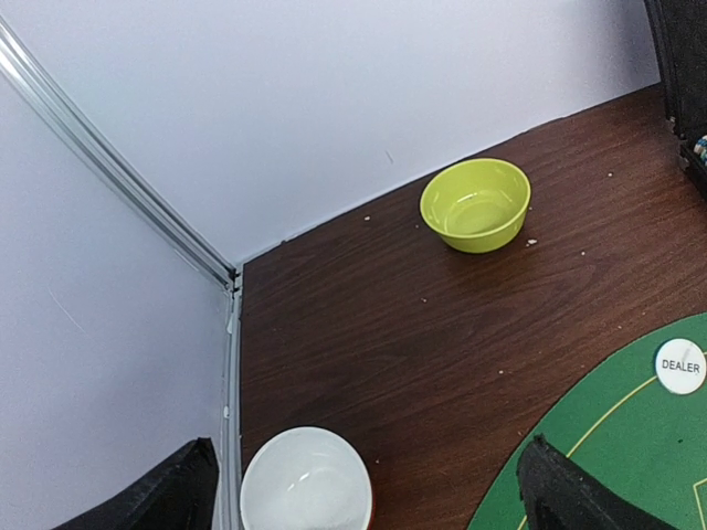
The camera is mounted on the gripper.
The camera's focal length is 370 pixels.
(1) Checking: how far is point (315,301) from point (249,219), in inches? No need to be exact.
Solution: About 7in.
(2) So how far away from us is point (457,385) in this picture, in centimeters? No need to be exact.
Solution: 30cm or so.
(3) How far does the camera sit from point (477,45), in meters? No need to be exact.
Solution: Its depth is about 0.37m.
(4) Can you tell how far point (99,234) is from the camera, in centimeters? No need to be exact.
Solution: About 36cm from the camera.
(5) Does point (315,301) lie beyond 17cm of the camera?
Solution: Yes.
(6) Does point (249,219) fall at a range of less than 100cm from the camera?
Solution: Yes.
